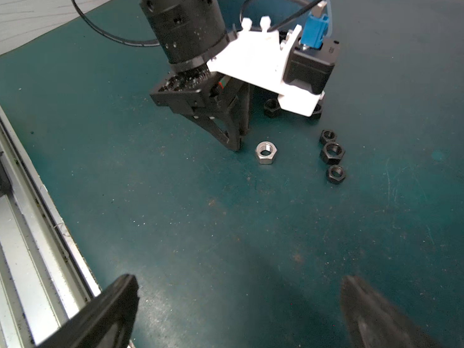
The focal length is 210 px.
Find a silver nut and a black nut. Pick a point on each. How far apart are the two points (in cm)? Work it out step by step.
Silver nut: pixel (265, 148), depth: about 27.0 cm
Black nut: pixel (332, 151), depth: about 26.2 cm
Gap in the image plane: about 8.2 cm
Depth gap = 27.0 - 26.2 = 0.8 cm
Total distance = sqrt(gap in the image plane^2 + depth gap^2) = sqrt(8.2^2 + 0.8^2) = 8.2 cm
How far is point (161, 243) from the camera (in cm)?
22.3
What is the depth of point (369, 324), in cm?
7.6
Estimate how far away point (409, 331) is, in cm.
6.3
